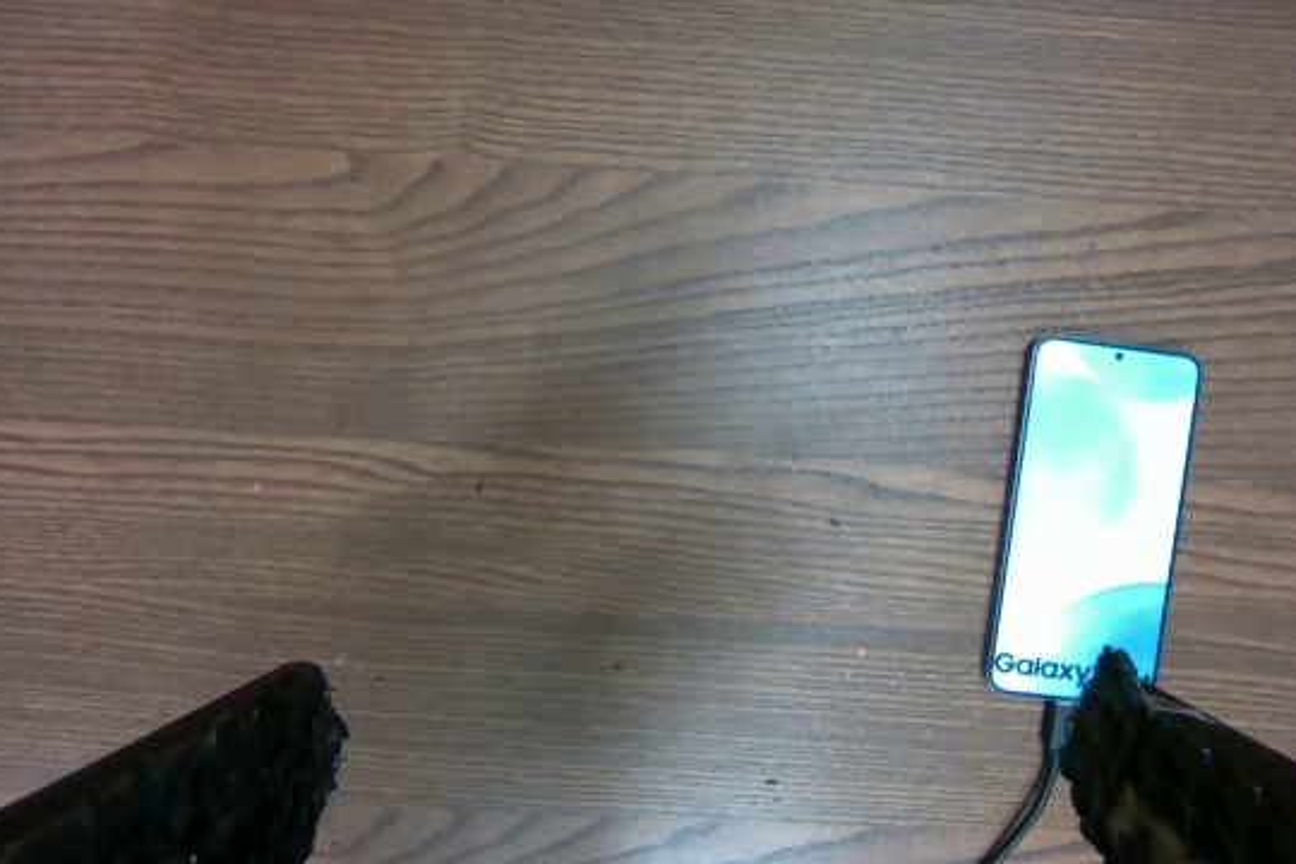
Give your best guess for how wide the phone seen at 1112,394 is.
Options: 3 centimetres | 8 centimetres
8 centimetres

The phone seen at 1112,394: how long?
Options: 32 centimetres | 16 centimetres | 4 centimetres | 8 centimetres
16 centimetres

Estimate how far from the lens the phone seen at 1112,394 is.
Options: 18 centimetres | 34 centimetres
34 centimetres

